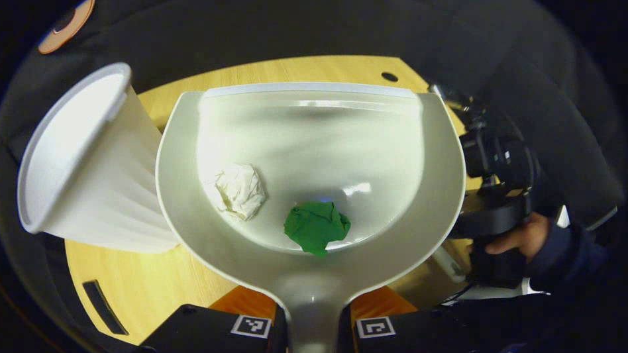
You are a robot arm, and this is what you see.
### Estimate, in the real 3D scene, the distance from the pale grey dustpan @ (311, 128) to the surface at (236, 316). Measure in cm. Digits only.
14

### Estimate, in the real 3D scene, the distance from the surface at (268, 306) to the surface at (369, 119). Measure in cm. Digits only.
15

### Estimate, in the real 3D scene, the distance from the surface at (372, 137) to the surface at (313, 142). Measure in cm. Digits only.
5

### Estimate, in the real 3D scene, the distance from the surface at (408, 139) to the surface at (346, 153). Measure in cm. Digits only.
5

### Guess how far the surface at (408, 139) is from the lens. Measure in cm. Digits only.
15

